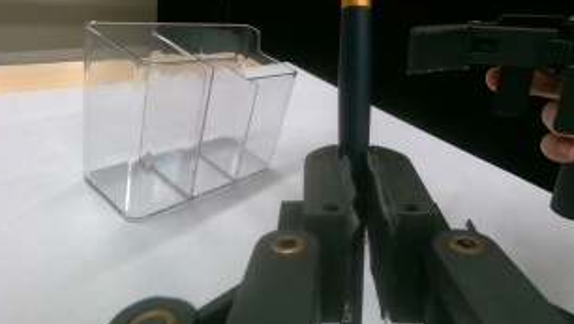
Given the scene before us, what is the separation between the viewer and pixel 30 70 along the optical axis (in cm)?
41.7

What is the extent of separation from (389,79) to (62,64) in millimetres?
802

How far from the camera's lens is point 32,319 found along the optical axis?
0.581 feet

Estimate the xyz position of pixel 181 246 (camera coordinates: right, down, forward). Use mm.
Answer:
(-59, 47, 233)

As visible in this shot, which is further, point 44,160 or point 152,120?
point 44,160

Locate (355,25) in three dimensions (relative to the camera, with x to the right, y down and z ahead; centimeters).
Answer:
(1.3, -2.6, 7.7)

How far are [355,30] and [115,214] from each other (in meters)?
0.21

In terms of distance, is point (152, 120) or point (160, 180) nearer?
point (152, 120)

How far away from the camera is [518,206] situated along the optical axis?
15.01 inches

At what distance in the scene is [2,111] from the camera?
0.31 metres

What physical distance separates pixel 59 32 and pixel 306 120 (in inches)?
54.09

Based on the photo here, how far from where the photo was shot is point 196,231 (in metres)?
0.25

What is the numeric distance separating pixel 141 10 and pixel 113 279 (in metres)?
1.68

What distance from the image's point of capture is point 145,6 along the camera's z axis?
1.66 metres

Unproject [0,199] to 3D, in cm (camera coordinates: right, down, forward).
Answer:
(-15.6, 2.0, 23.1)

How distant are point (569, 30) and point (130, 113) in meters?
0.22

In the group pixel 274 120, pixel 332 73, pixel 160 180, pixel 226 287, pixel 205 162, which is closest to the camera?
pixel 226 287

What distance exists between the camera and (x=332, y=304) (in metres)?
0.07

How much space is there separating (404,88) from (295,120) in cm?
69.2

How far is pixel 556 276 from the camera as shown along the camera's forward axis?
297 mm

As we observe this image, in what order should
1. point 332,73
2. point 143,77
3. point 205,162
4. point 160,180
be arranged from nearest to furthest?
1. point 143,77
2. point 160,180
3. point 205,162
4. point 332,73

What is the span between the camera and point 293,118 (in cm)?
42.5

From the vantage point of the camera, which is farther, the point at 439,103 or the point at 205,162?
the point at 439,103
